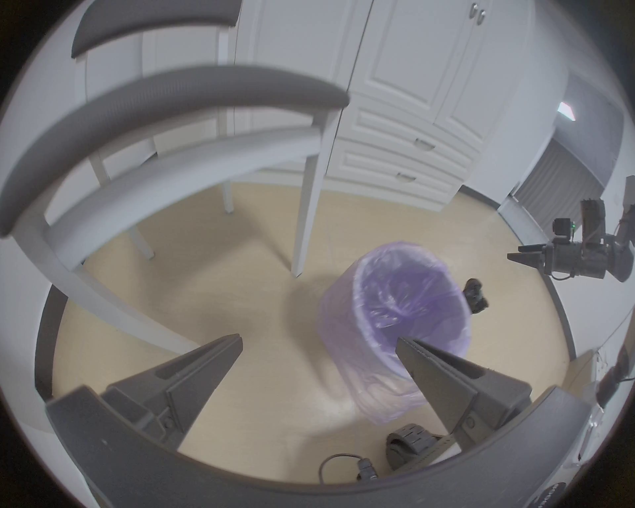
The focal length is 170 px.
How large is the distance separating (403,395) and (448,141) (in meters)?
0.963

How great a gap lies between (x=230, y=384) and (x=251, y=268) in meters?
0.311

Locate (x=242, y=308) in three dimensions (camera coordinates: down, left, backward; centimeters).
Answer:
(13.8, 19.0, -41.1)

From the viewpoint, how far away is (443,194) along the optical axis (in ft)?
2.735

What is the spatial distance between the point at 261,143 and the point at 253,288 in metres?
0.381

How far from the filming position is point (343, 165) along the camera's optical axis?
710mm

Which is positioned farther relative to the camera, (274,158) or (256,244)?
(256,244)

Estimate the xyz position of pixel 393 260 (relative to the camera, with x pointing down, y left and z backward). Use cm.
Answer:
(1.0, -14.2, -30.4)

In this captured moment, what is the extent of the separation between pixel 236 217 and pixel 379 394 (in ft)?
2.169

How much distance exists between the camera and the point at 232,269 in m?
0.472

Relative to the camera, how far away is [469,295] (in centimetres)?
40.9

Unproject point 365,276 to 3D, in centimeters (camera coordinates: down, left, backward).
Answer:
(3.5, -7.8, -26.7)

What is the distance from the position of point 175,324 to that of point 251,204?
509 millimetres

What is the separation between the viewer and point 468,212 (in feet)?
3.732

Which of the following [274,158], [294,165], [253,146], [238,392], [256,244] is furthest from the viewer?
[294,165]

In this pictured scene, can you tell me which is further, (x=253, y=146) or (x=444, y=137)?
(x=444, y=137)

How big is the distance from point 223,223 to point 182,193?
514 mm

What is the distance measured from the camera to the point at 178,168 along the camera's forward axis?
0.332 ft

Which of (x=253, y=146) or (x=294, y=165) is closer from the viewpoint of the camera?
(x=253, y=146)

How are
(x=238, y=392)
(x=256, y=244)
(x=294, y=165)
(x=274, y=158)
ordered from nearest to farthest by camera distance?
(x=274, y=158) < (x=238, y=392) < (x=256, y=244) < (x=294, y=165)

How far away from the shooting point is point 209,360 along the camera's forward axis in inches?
2.41

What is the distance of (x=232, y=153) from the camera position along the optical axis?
132mm

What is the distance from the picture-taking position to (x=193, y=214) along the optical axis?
1.875 feet
